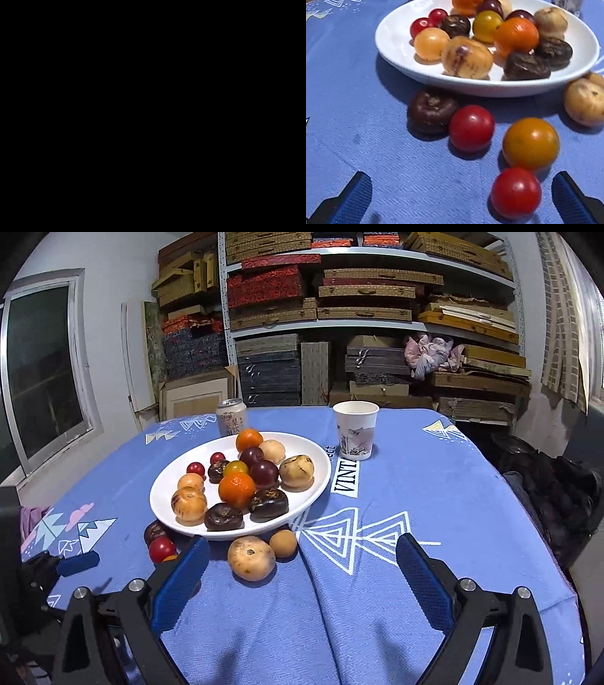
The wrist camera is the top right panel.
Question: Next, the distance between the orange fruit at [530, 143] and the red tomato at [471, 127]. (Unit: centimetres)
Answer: 3.9 cm

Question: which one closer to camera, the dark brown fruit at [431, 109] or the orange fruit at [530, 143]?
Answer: the orange fruit

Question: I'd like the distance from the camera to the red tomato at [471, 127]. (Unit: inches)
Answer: 6.1 in

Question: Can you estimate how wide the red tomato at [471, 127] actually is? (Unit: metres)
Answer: 0.031 m

